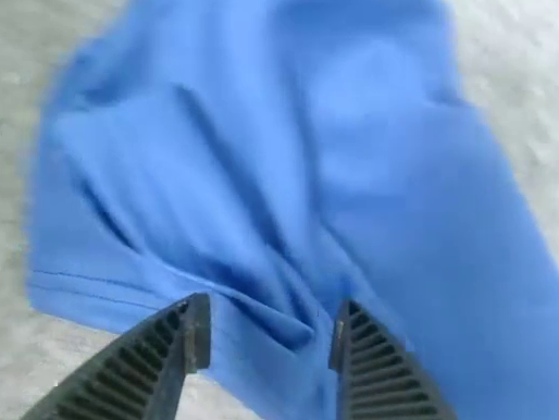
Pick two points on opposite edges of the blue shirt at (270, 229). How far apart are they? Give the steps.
Physical span ~ 19.1 cm
Edge pixels: (27, 229), (537, 229)
Apparent span = 537 - 27 = 510 px
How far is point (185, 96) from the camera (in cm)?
16.2
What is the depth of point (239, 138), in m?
0.161
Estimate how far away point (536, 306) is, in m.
0.198
